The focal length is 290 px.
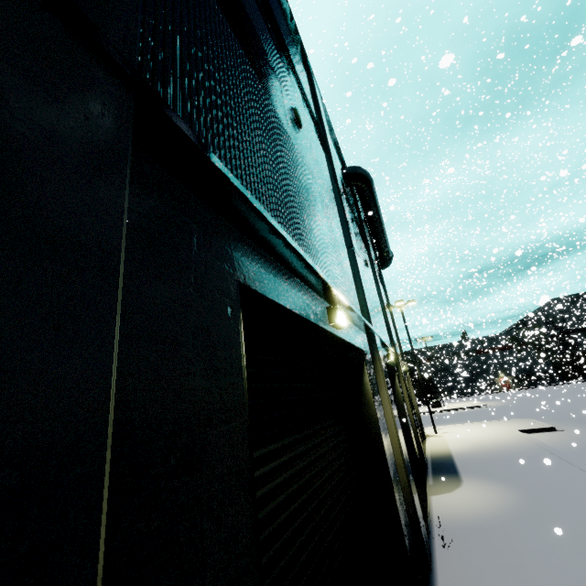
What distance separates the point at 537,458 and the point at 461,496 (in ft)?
17.9

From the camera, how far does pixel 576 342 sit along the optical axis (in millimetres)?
55750

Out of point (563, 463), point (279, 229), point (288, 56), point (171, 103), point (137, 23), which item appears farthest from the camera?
point (563, 463)

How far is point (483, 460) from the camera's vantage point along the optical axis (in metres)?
12.9

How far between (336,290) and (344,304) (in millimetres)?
714

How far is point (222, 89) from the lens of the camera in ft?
9.33

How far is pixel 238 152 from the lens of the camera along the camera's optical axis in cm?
279

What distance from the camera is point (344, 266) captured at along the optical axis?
7.22 m

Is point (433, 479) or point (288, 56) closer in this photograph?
point (288, 56)

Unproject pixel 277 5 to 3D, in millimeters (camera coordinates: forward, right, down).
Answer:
(8555, -441, -8408)

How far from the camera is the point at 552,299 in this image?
58812mm

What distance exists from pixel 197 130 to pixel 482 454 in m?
17.5

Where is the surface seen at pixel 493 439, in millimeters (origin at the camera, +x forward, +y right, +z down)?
(16688, 11447, 8318)

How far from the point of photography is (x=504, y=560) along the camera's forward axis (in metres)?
5.82

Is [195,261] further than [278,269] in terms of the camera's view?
No

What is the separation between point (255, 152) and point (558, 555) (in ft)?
29.9

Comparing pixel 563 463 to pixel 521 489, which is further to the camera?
pixel 563 463

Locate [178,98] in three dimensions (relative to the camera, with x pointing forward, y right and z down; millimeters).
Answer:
(2027, -795, -1346)

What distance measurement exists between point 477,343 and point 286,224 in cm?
7117

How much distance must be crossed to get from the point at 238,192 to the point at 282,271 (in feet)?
3.95

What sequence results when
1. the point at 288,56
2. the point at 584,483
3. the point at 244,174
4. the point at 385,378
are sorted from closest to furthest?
1. the point at 244,174
2. the point at 385,378
3. the point at 288,56
4. the point at 584,483

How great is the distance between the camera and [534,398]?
37188 mm

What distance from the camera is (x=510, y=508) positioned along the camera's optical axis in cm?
799
